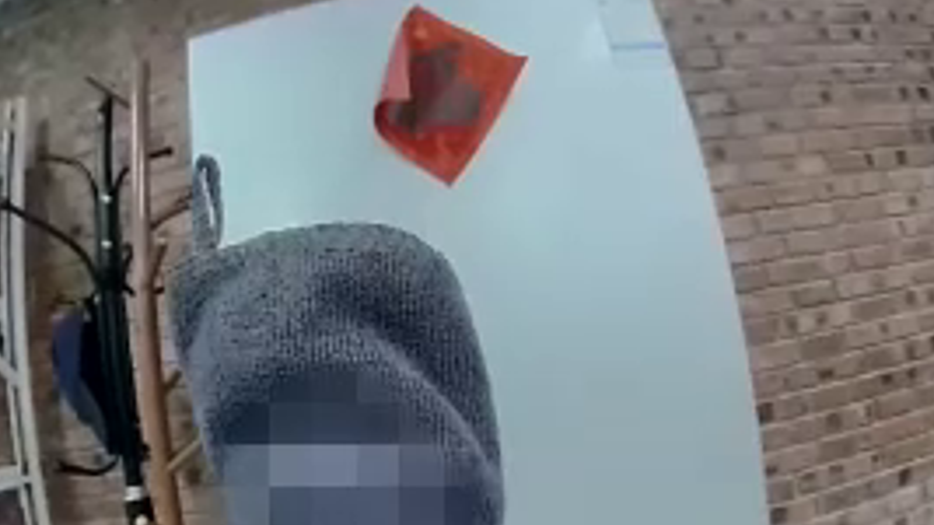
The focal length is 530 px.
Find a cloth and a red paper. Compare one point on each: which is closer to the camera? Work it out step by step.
Cloth: pixel (341, 400), depth ≈ 9.9 cm
Red paper: pixel (453, 82), depth ≈ 49.0 cm
Depths: 9.9 < 49.0
Answer: cloth
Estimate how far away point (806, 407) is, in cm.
100.3
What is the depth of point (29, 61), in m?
1.280
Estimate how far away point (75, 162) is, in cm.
122.2
